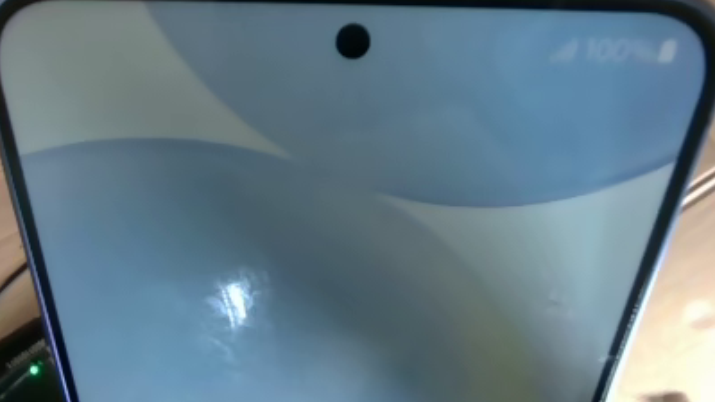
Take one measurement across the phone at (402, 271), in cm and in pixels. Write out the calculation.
Physical span ≈ 7.5 cm
Edge pixels: (31, 271), (656, 271)
Apparent span = 656 − 31 = 625 px
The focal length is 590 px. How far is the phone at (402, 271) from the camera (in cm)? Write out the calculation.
Depth = focal length × physical span ÷ apparent span = 590 × 7.5 ÷ 625 = 7.1 cm
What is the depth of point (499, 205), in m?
0.065
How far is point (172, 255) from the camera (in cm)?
6.9
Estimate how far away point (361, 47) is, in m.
0.058
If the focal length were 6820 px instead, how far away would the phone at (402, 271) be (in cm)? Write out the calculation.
Depth = focal length × physical span ÷ apparent span = 6820 × 7.5 ÷ 625 = 81.8 cm
